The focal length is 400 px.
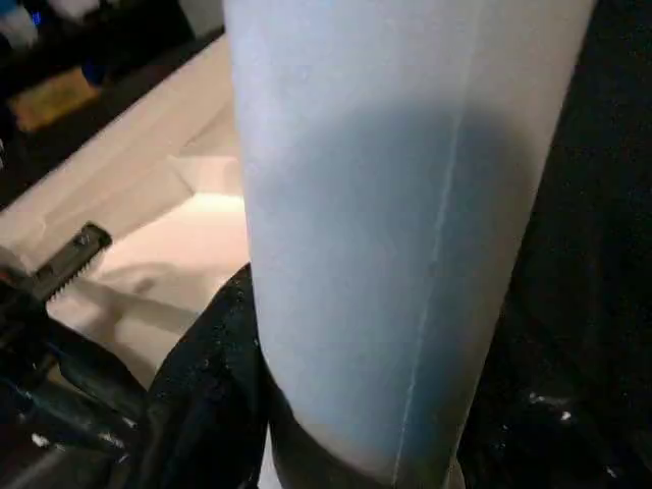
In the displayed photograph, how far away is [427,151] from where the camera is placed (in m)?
0.04

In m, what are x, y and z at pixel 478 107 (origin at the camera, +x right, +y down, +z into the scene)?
(0.016, -0.015, 0.042)

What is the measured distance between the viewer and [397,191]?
1.79 inches

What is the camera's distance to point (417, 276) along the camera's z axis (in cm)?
5.1

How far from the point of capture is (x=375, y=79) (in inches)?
1.59

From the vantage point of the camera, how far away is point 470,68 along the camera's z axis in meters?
0.04

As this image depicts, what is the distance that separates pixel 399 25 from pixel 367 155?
0.042ft

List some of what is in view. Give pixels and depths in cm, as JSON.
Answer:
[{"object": "leg", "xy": [408, 204], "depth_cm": 4.6}]

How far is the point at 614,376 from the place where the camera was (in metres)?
0.15

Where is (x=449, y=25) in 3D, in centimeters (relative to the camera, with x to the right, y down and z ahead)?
(1.1, -2.1, 3.8)

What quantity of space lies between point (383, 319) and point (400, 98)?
28 millimetres

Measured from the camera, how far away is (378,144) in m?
0.04

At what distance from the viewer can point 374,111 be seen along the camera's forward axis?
0.04 metres
